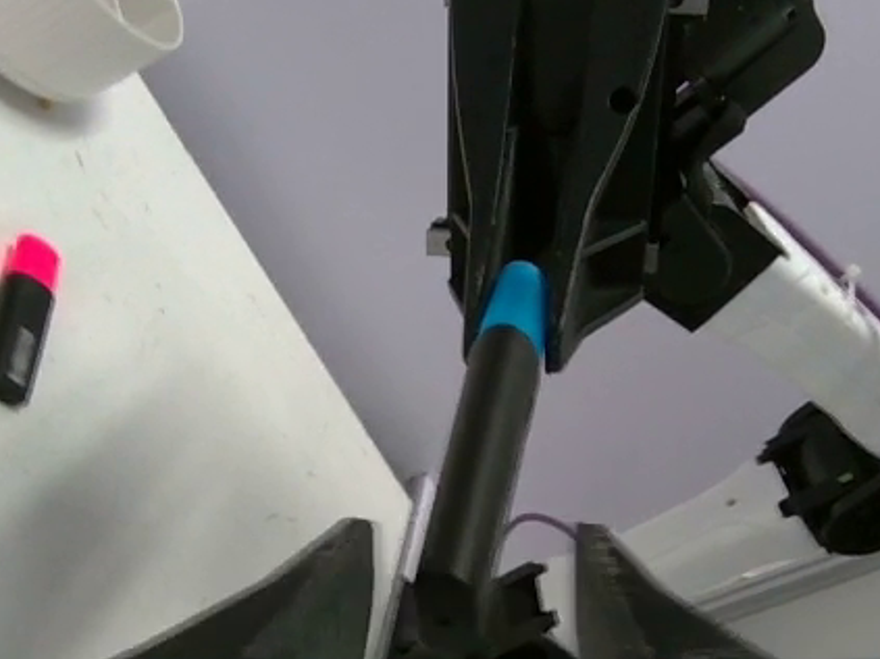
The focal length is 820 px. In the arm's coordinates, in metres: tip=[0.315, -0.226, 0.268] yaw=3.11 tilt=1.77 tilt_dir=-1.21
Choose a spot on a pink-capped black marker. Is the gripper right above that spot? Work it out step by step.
Pink-capped black marker: at (23, 304)
Spot straight below the gripper: (471, 540)
Gap right in the picture ≈ -0.086 m
Gap up in the picture ≈ 0.278 m
Picture right, in the arm's axes = (cos(yaw), sin(yaw)) = (cos(3.11), sin(3.11)) = (-1.000, 0.032)
Picture up, in the arm's axes = (-sin(yaw), cos(yaw)) = (-0.032, -1.000)
Move = gap right × picture right + gap up × picture up = -0.086 × (-1.000, 0.032) + 0.278 × (-0.032, -1.000) = (0.077, -0.281) m
New position = tip + move = (0.315, -0.226) + (0.077, -0.281) = (0.392, -0.507) m
Length of the move = √(0.077² + (-0.281)²) = 0.291 m
Lined up (within 0.02 m)? 0.291 ≥ 0.02, so no
